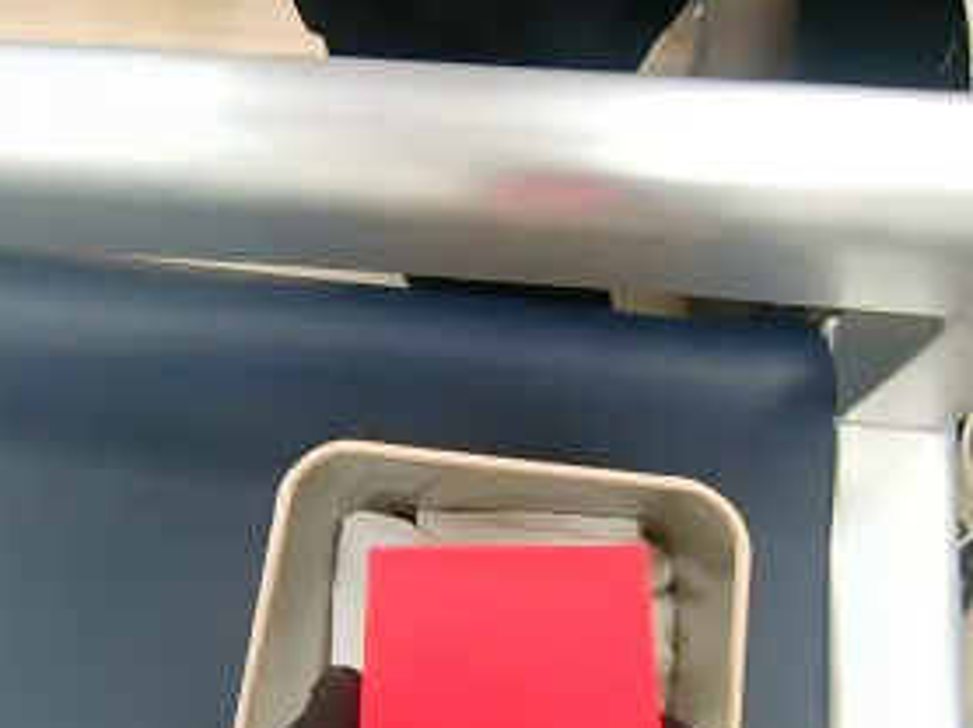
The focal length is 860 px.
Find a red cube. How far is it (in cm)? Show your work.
Pixel: (505, 691)
Opposite edges: (365, 700), (659, 700)
Apparent size = 659 − 365 = 294 px
True size ≈ 3.8 cm
Depth = focal length × true size ÷ apparent size = 860 × 3.8 ÷ 294 = 11.1 cm
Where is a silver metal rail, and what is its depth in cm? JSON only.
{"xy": [288, 166], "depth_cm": 13.9}
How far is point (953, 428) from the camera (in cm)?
21.9
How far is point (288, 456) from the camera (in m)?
0.223
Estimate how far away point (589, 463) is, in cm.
21.8
